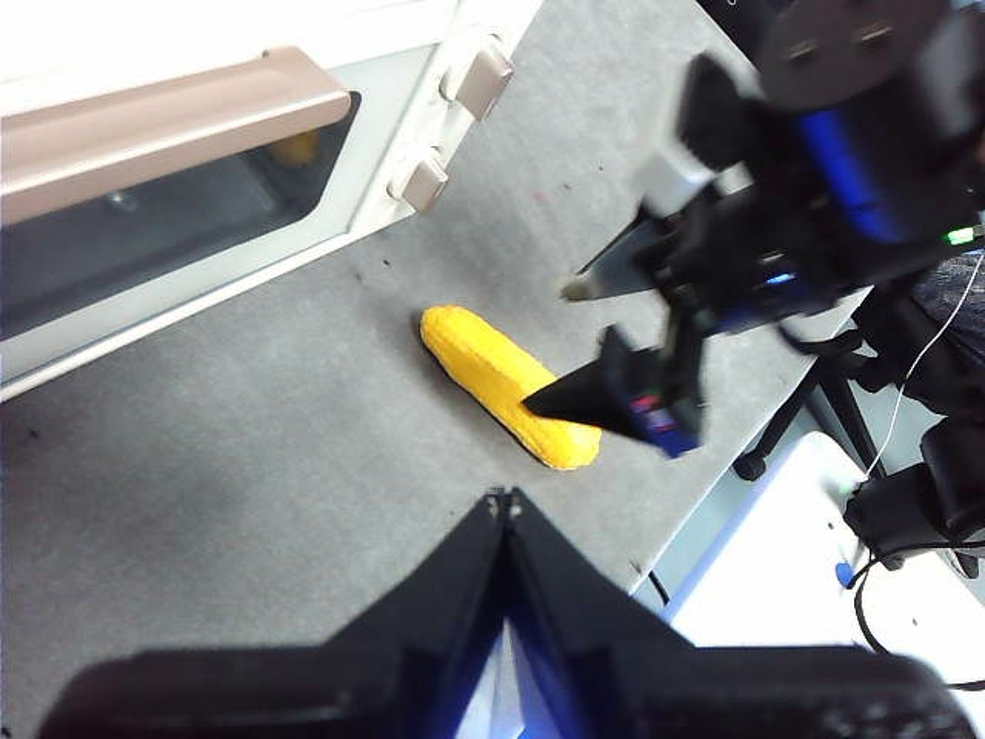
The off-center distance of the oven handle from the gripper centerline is 3.7 in left.
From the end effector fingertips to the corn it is 11.3 in.
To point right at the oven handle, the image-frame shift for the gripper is up.
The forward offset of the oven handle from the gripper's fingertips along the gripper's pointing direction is 3.6 in.
